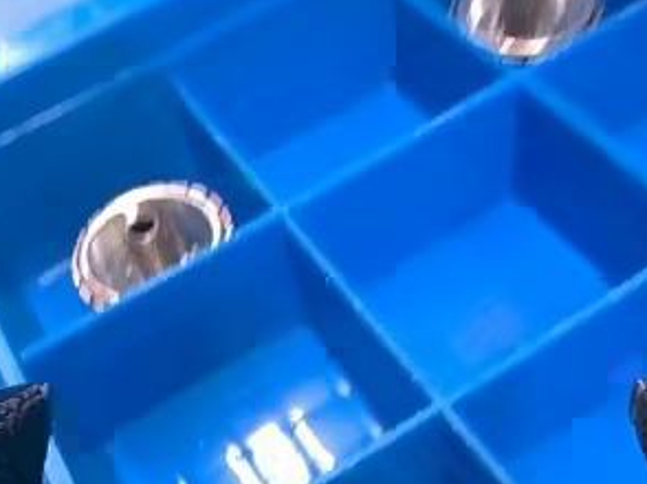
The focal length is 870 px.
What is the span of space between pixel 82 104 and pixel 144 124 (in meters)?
0.015

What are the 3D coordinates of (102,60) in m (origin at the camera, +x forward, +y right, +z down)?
(0.172, -0.044, -0.036)

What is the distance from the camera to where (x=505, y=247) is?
18.9 centimetres

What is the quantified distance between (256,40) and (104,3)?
0.110 feet

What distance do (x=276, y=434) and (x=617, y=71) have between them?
0.104 meters

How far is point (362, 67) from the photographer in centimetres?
20.9

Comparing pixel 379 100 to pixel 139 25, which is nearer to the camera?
pixel 139 25

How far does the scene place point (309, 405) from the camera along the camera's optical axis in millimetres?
170

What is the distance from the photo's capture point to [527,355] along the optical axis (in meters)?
0.139

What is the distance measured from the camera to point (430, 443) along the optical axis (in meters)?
0.138

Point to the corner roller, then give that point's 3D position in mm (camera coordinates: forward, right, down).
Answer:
(148, 236), at (177, -36, -1)

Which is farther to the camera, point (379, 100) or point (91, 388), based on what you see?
point (379, 100)

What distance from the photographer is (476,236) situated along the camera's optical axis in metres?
0.192

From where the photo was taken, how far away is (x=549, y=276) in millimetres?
184

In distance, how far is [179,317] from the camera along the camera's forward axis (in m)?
0.160

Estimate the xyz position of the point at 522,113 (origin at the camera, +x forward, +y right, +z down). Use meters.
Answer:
(0.180, 0.039, -0.025)

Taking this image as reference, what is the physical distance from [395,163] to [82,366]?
6.9cm
